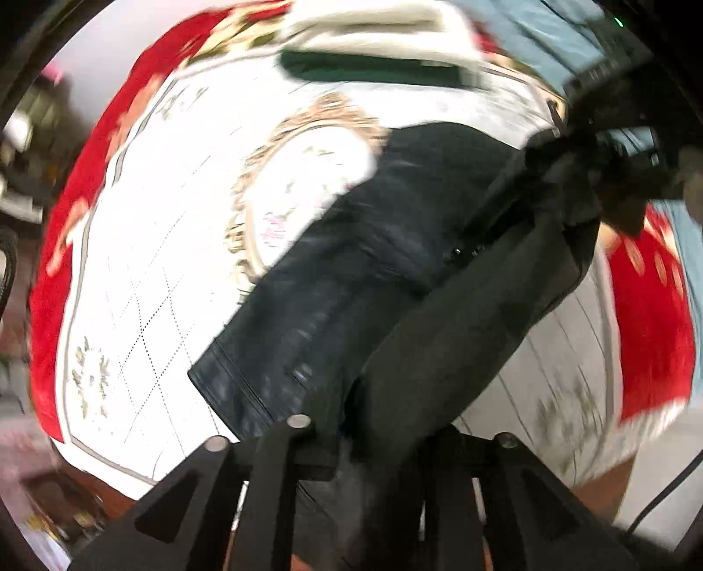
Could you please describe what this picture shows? A gripper's view looks down on a black garment lying on a white cloth with a floral and ornate frame pattern, with red fabric around the edges and a stack of white and dark green cloth at the top.
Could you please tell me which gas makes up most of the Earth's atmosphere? Nitrogen
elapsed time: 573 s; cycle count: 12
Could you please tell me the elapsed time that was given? The elapsed time is 573 s.
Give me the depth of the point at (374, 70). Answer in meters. Close to 0.317 metres.
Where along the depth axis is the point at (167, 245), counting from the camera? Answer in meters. 0.287 metres, roughly.
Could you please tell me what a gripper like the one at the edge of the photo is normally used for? It is normally used for grasping and holding objects.
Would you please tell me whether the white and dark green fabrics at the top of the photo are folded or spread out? They are folded and stacked.
